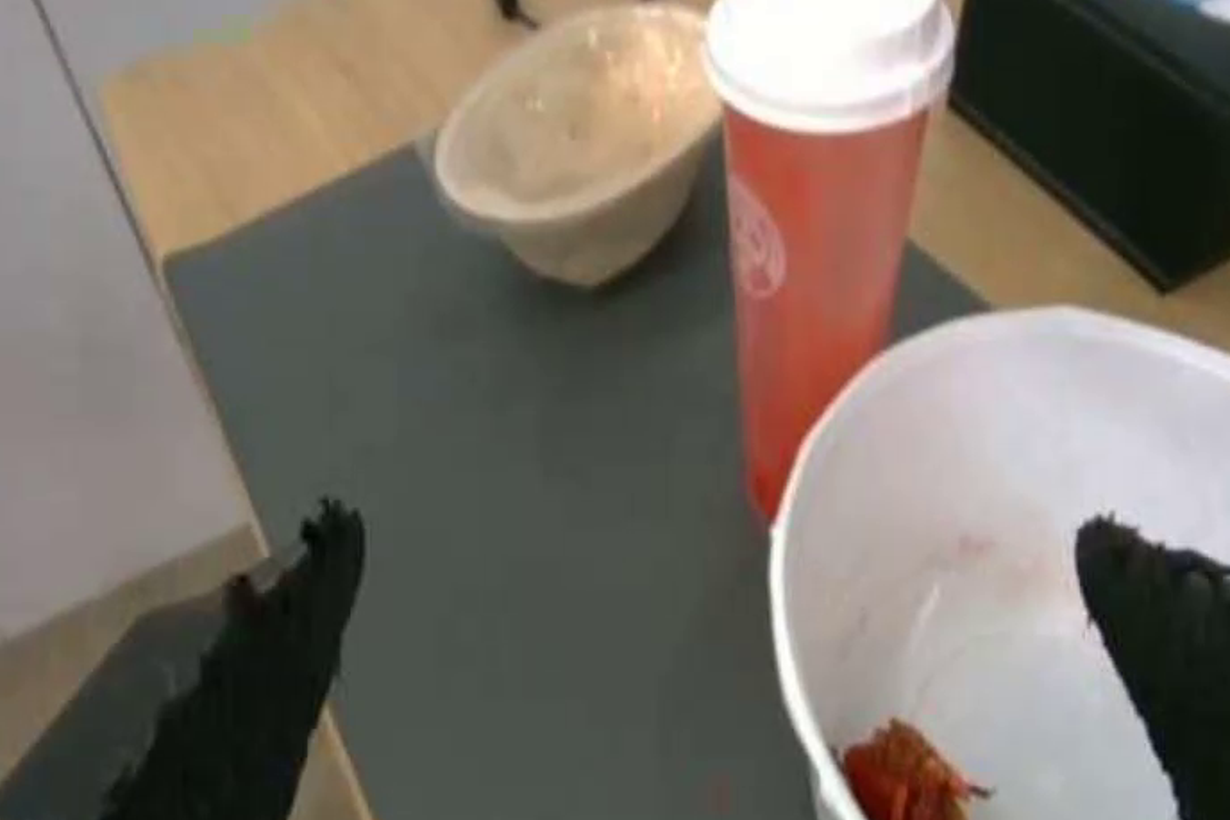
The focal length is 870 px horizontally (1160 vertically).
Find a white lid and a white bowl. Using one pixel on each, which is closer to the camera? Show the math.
White lid: pixel (844, 49), depth ≈ 28.1 cm
White bowl: pixel (951, 474), depth ≈ 37.0 cm
Comparison: 28.1 < 37.0
Answer: white lid
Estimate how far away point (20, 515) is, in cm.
130.6
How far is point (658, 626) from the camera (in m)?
0.404
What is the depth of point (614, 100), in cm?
56.8
